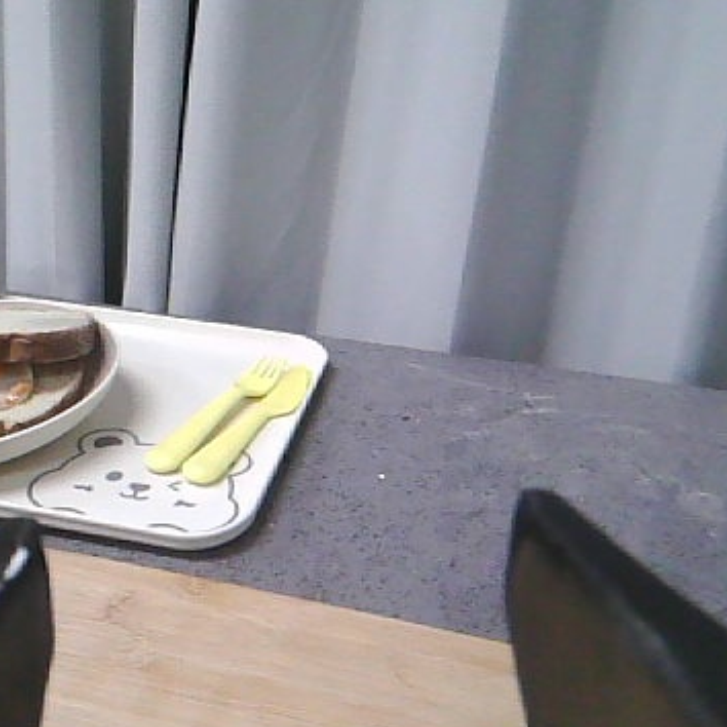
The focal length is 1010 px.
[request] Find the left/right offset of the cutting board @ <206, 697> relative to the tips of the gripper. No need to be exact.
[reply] Roughly 28 mm left.
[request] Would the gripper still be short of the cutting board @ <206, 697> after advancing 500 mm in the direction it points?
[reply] No.
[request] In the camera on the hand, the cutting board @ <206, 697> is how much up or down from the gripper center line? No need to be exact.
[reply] Offset is 207 mm down.
